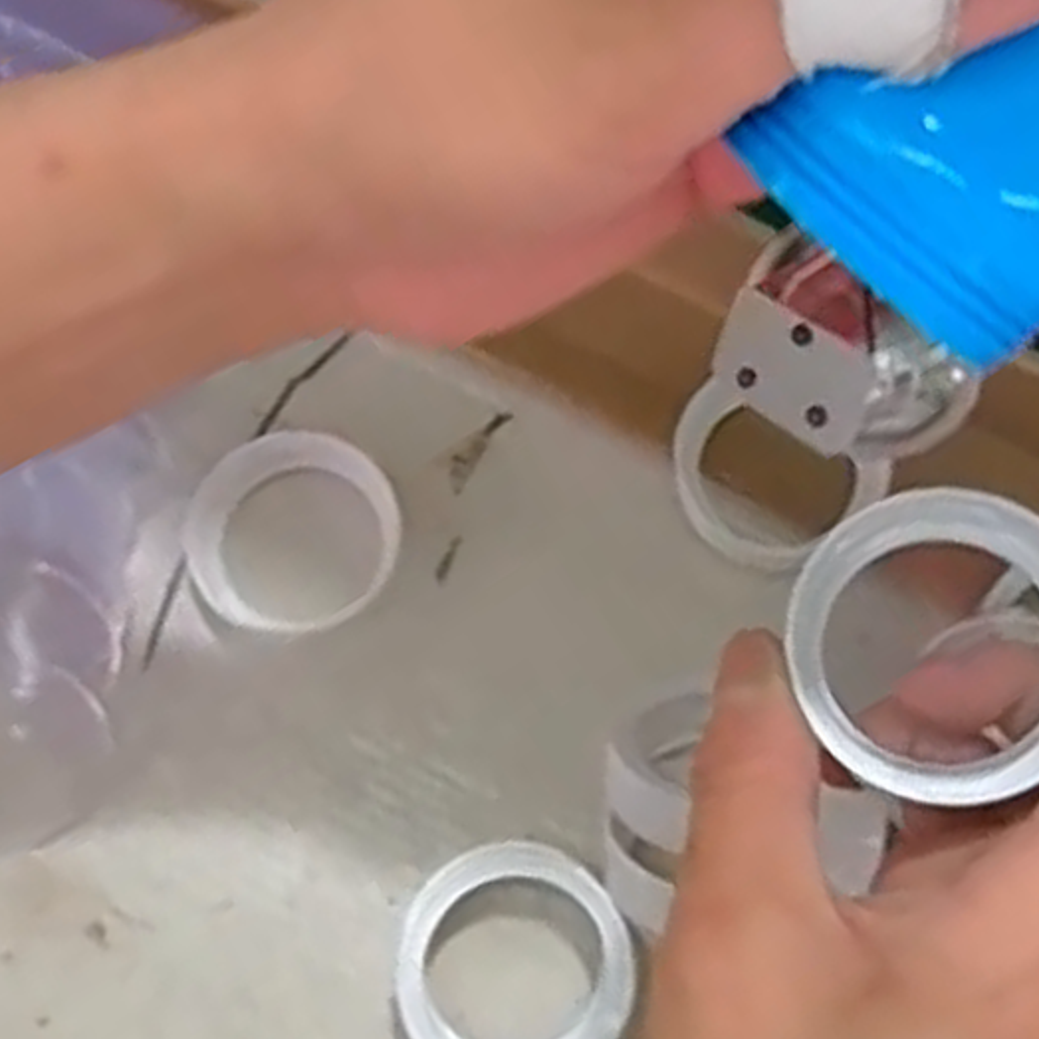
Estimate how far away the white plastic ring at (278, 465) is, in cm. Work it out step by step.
Endpoints: (181, 533), (402, 533)
Actual span ≈ 5.7 cm
Span in the image = 402 − 181 = 221 px
Focal length ≈ 1530 px
Depth = focal length × actual span / span in the image = 1530 × 5.7 / 221 = 39.5 cm
